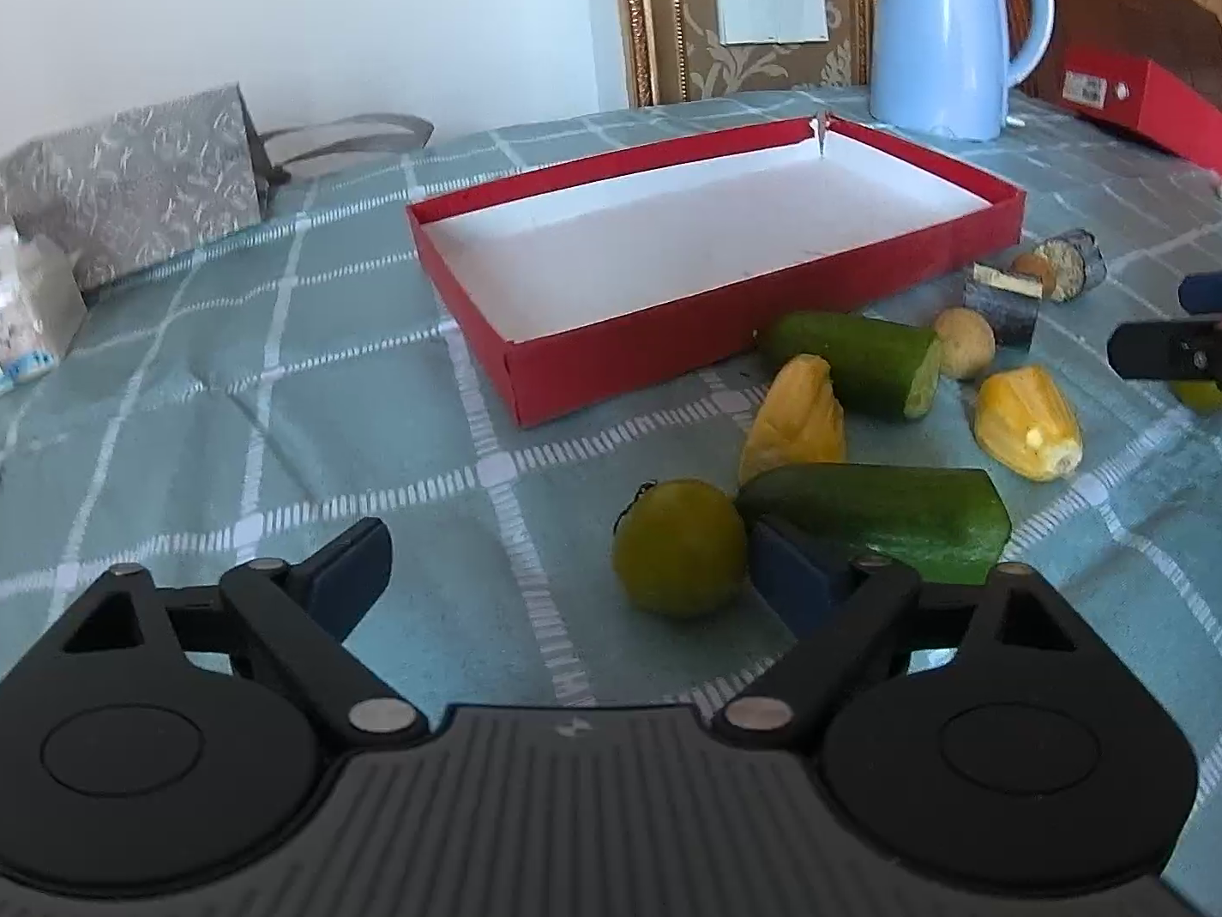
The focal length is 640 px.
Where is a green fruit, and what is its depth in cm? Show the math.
Location: (681, 539)
Edge pixels: (680, 479), (680, 618)
Size in the image = 618 - 479 = 139 px
True size ~ 3.5 cm
Depth = focal length * true size / size in the image = 640 * 3.5 / 139 = 16.1 cm
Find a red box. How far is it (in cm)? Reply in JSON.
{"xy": [590, 280], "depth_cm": 31.8}
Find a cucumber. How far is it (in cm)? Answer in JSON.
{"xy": [886, 369], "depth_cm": 19.9}
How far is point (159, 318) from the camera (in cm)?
35.8
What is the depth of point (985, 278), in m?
0.230
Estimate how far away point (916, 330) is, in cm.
20.2
